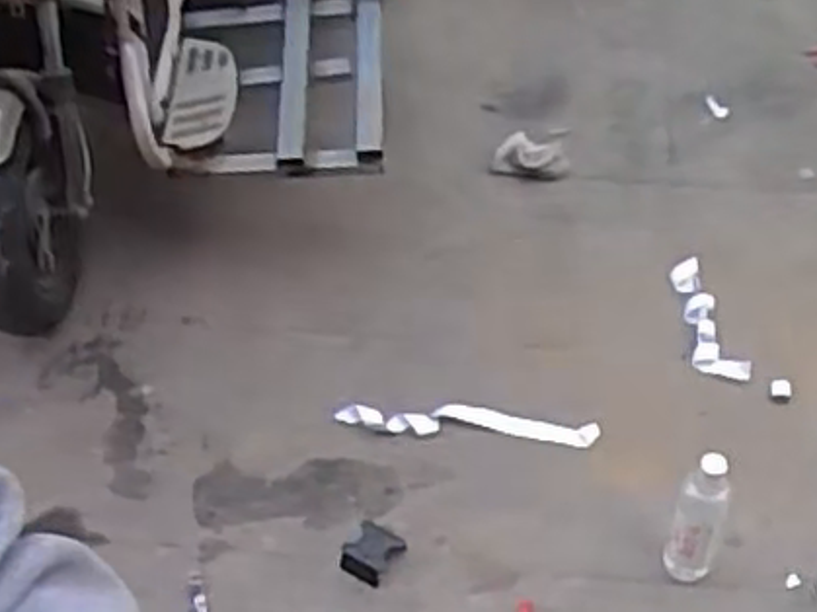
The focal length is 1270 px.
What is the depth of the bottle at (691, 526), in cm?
152.2
